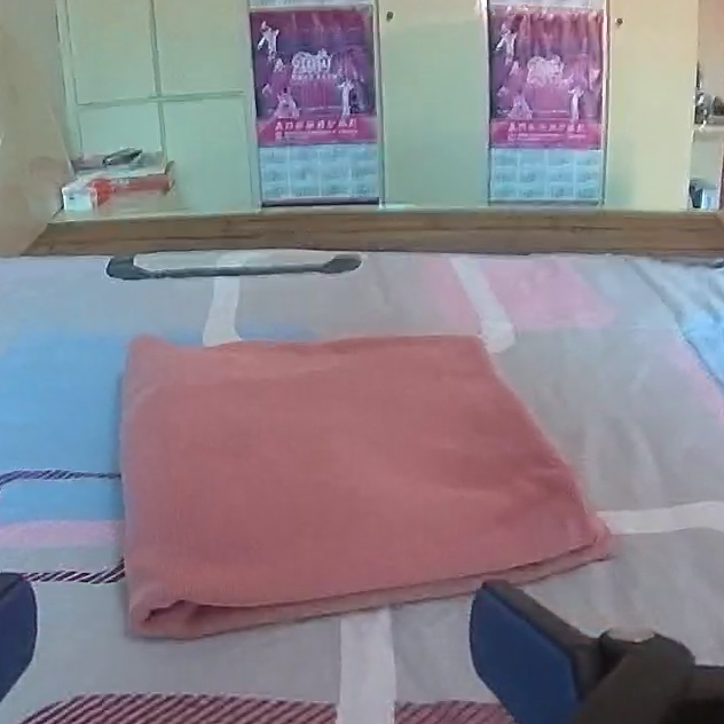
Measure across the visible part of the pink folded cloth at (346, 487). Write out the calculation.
Actual size ~ 24.5 cm
Edge pixels: (122, 487), (581, 487)
Size in pixels = 581 - 122 = 459 px
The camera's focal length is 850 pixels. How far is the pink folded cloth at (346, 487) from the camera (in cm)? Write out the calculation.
Distance = focal length * actual size / size in pixels = 850 * 24.5 / 459 = 45.4 cm
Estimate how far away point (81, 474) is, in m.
0.50
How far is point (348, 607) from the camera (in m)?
0.38
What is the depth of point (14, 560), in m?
0.43
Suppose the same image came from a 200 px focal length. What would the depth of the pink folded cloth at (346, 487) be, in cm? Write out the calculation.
Distance = focal length * actual size / size in pixels = 200 * 24.5 / 459 = 10.7 cm
